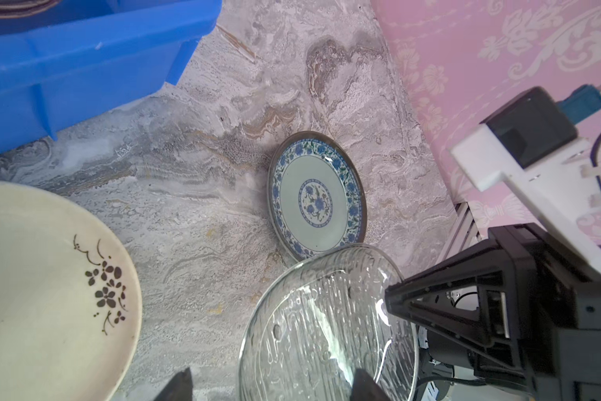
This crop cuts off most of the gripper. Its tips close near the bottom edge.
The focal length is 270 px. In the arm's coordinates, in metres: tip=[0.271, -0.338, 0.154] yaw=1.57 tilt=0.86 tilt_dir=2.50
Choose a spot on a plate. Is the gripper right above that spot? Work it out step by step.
Plate: pixel (19, 293)
Going straight down, the gripper lands at: (170, 330)
Error right in the picture: about -0.093 m
Error up in the picture: about 0.029 m
Picture right, in the arm's axes = (cos(yaw), sin(yaw)) = (cos(1.57), sin(1.57)) = (0.001, 1.000)
Picture up, in the arm's axes = (-sin(yaw), cos(yaw)) = (-1.000, 0.001)
Move = error right * picture right + error up * picture up = -0.093 * (0.001, 1.000) + 0.029 * (-1.000, 0.001) = (-0.029, -0.093) m
Goal = tip + move = (0.271, -0.338) + (-0.029, -0.093) = (0.242, -0.431) m
Distance to move = sqrt((-0.029)^2 + (-0.093)^2) = 0.097 m
Lined up (within 0.02 m)? 0.097 >= 0.02, so no
